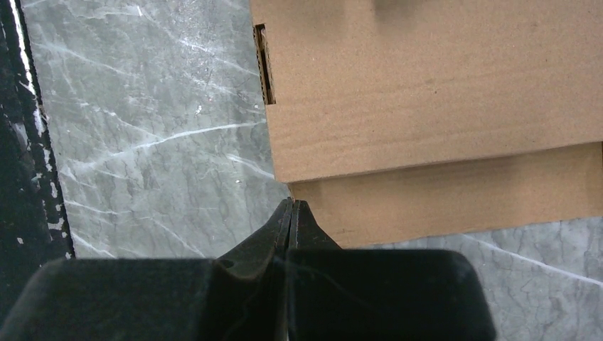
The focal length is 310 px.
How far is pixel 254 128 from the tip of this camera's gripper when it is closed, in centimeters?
5.4

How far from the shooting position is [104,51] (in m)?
0.168

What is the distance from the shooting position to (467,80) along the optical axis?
0.118m

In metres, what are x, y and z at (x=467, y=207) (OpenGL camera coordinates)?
(0.094, -0.023, -0.180)

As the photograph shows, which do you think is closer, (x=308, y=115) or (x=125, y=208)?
(x=308, y=115)

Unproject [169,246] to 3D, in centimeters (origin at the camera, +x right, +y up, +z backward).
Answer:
(-8.5, -4.8, -19.0)

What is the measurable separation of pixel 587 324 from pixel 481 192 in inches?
4.61

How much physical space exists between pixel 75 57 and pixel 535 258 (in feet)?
0.965

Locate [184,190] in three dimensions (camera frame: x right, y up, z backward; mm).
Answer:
(-73, -12, -183)

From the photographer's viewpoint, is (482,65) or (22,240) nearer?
(482,65)

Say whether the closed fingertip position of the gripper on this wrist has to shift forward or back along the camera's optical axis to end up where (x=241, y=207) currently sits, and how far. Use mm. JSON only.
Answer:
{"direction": "forward", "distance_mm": 35}

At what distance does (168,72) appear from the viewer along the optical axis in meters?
0.170

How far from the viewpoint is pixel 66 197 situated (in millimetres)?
185

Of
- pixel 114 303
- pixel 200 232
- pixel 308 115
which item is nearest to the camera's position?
pixel 114 303

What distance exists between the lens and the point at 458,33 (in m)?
0.116

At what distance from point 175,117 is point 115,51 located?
4.8cm

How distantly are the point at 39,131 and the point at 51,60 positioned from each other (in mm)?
42

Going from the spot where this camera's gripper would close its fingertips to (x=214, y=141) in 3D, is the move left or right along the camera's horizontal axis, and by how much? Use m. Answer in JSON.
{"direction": "left", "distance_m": 0.047}

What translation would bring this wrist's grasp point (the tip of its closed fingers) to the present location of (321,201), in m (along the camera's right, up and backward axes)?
(0.014, 0.000, -0.026)

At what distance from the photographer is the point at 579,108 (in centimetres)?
12.0

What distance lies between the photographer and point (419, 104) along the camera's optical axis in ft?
0.386

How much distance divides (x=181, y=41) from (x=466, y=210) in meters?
0.187

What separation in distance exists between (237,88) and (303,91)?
0.068 metres

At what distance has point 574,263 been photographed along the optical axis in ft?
0.617

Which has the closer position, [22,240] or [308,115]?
[308,115]

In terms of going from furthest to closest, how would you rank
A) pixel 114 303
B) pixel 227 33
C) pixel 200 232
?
pixel 200 232 > pixel 227 33 > pixel 114 303

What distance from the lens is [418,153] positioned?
11.9 cm
